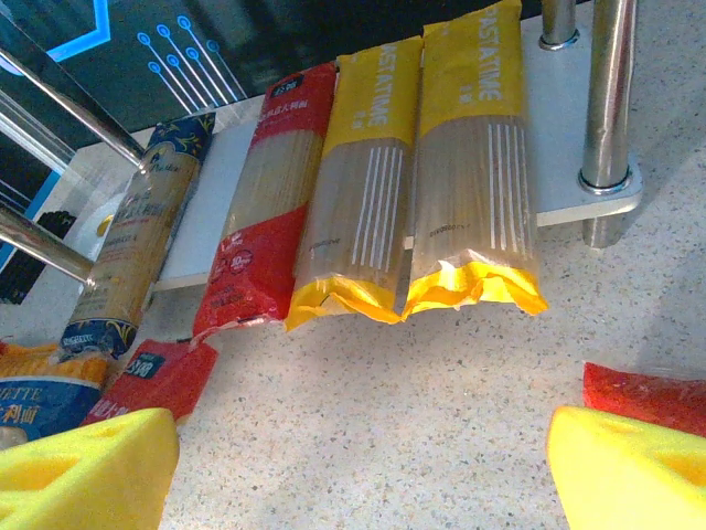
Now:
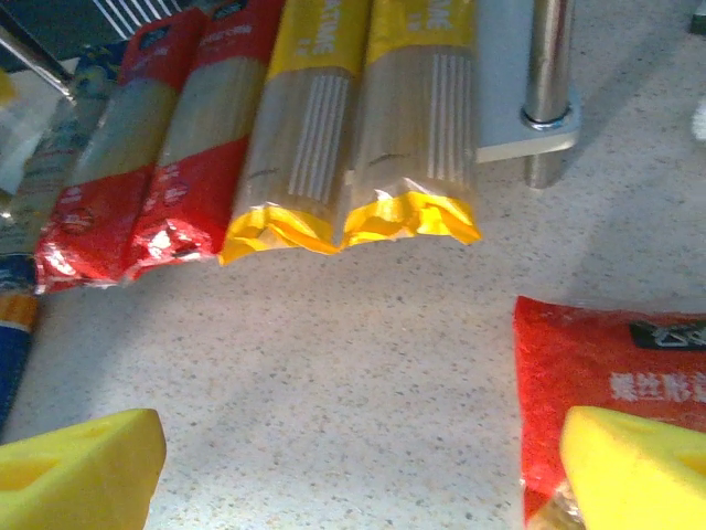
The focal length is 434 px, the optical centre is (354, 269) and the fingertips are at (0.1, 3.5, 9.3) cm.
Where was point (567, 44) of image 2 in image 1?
[625, 112]
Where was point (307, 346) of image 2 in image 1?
[367, 409]
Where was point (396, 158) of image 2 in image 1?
[456, 229]
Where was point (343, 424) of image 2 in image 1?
[407, 494]
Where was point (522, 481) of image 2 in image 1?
out of view
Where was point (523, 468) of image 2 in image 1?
out of view
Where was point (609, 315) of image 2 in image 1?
[690, 386]
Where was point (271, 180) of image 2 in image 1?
[334, 250]
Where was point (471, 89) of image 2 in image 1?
[527, 158]
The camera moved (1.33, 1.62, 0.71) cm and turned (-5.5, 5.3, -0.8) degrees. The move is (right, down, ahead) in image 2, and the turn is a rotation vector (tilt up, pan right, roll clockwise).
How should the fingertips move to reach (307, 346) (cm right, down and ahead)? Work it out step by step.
Same point in image 1: (367, 409)
Lens distortion: small, but the point shifts too little to triangulate reliably
Estimated depth ≈ 32.5 cm
Right of the camera = (x − centre x) × depth ÷ focal length = (307 − 354) × 32.5 ÷ 434 = -3.5 cm
Down from the camera = (y − centre y) × depth ÷ focal length = (346 − 269) × 32.5 ÷ 434 = 5.8 cm
From the fingertips = (right, down, depth) − fingertips = (-3.5, 5.8, 32.5) − (0.1, 3.5, 9.3) = (-3.6, 2.3, 23.2) cm
If I closed now, would that point be between the fingertips? no
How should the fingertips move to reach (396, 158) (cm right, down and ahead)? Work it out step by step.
Same point in image 1: (456, 229)
Lens distortion: small
Corrected for the turn = (456, 229) rotated by (5.5, -5.3, 0.8) degrees = (416, 189)
Shift in y = 189 − 158 = 31 px
Pixels from centre = 189 − 269 = -80 px
Depth = (focal length × move down − pixels from centre × move ahead) ÷ shift = (434 × 1.62 − (-80) × 0.71) ÷ 31 = (703.08 − (-56.8)) ÷ 31 = 759.88 ÷ 31 = 24.5 cm
Right of the camera = (x − centre x) × depth ÷ focal length = (396 − 354) × 24.5 ÷ 434 = 2.4 cm
Down from the camera = (y − centre y) × depth ÷ focal length = (158 − 269) × 24.5 ÷ 434 = -6.3 cm
From the fingertips = (right, down, depth) − fingertips = (2.4, -6.3, 24.5) − (0.1, 3.5, 9.3) = (2.3, -9.8, 15.2) cm
If I closed now, would that point be between the fingertips? no
